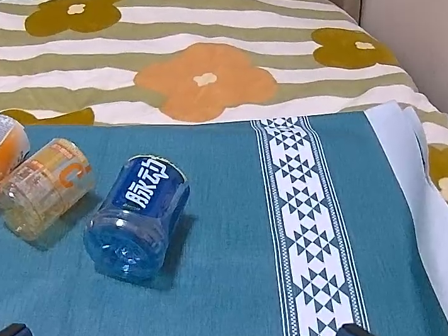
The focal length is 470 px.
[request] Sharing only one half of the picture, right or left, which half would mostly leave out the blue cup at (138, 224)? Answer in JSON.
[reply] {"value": "right"}
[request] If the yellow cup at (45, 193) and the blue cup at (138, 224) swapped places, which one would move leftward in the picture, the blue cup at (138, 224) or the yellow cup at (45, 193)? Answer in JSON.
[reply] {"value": "the blue cup"}
